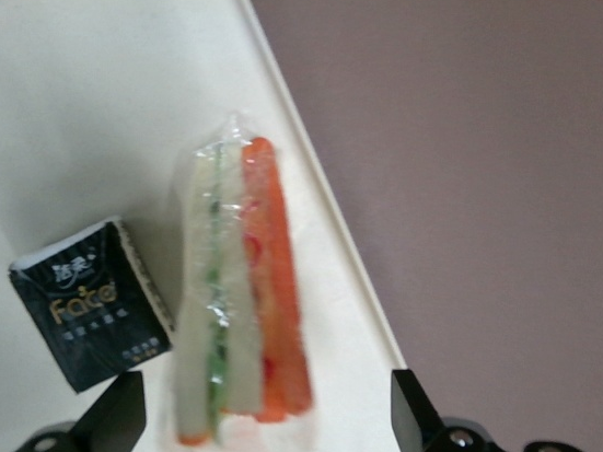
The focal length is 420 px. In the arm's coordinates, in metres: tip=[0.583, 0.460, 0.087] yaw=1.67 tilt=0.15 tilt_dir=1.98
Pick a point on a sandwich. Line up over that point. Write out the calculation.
Sandwich: at (240, 296)
Spot straight below the gripper: (265, 338)
Error right in the picture ≈ -0.011 m
Error up in the picture ≈ 0.020 m
Picture right, in the arm's axes = (cos(yaw), sin(yaw)) = (cos(1.67), sin(1.67)) = (-0.099, 0.995)
Picture up, in the arm's axes = (-sin(yaw), cos(yaw)) = (-0.995, -0.099)
Move = error right * picture right + error up * picture up = -0.011 * (-0.099, 0.995) + 0.020 * (-0.995, -0.099) = (-0.019, -0.013) m
Target = tip + move = (0.583, 0.460) + (-0.019, -0.013) = (0.564, 0.447) m
Distance to move = sqrt((-0.019)^2 + (-0.013)^2) = 0.023 m
Already lined up (within 0.02 m)? 0.023 >= 0.02, so no
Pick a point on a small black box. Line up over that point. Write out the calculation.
Small black box: at (92, 304)
Spot straight below the gripper: (265, 338)
Error right in the picture ≈ -0.082 m
Error up in the picture ≈ 0.015 m
Picture right, in the arm's axes = (cos(yaw), sin(yaw)) = (cos(1.67), sin(1.67)) = (-0.099, 0.995)
Picture up, in the arm's axes = (-sin(yaw), cos(yaw)) = (-0.995, -0.099)
Move = error right * picture right + error up * picture up = -0.082 * (-0.099, 0.995) + 0.015 * (-0.995, -0.099) = (-0.007, -0.083) m
Target = tip + move = (0.583, 0.460) + (-0.007, -0.083) = (0.576, 0.377) m
Distance to move = sqrt((-0.007)^2 + (-0.083)^2) = 0.083 m
Already lined up (within 0.02 m)? 0.083 >= 0.02, so no
